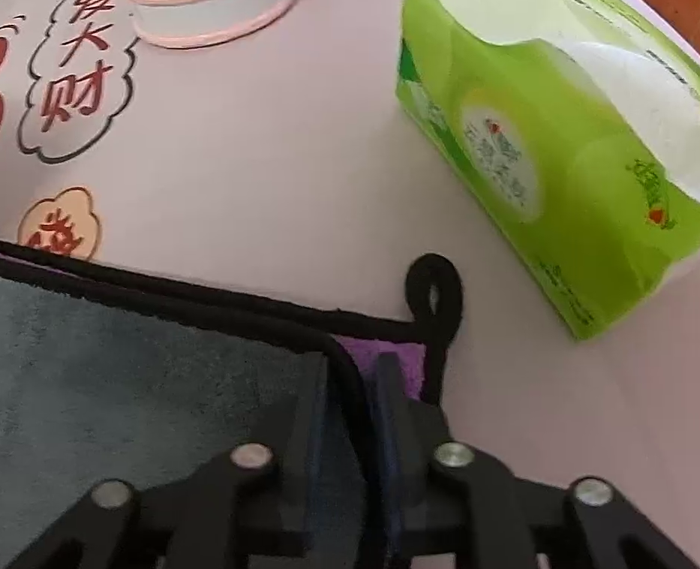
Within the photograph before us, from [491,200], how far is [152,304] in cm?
12.6

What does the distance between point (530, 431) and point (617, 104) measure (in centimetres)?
10.3

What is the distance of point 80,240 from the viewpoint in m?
0.17

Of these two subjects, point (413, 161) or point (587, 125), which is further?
point (413, 161)

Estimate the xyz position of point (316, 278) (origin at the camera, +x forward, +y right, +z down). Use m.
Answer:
(0.162, -0.012, -0.002)

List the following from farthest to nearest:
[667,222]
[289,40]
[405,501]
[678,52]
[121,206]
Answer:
1. [289,40]
2. [121,206]
3. [678,52]
4. [667,222]
5. [405,501]

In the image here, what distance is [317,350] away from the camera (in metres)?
0.13

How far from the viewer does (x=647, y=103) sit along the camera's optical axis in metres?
0.10

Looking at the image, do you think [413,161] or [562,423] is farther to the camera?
[413,161]

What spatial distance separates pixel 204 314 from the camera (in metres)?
0.14

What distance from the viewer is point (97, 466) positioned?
4.88 inches

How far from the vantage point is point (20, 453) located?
0.406ft

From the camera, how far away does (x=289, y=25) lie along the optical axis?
0.23 meters

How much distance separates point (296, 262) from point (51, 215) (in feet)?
0.39

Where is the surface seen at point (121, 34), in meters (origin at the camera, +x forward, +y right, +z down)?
(0.233, -0.146, -0.156)

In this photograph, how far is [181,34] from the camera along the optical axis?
211 mm

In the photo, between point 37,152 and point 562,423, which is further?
point 37,152

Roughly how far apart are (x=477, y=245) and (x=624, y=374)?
2.95 inches

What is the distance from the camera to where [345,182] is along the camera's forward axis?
0.589 ft

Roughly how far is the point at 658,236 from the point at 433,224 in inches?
3.40

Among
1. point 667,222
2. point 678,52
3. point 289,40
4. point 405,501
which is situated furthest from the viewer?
point 289,40

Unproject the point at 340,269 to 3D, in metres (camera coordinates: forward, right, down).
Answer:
(0.163, -0.003, -0.005)

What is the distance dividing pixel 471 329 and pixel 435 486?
0.294 ft
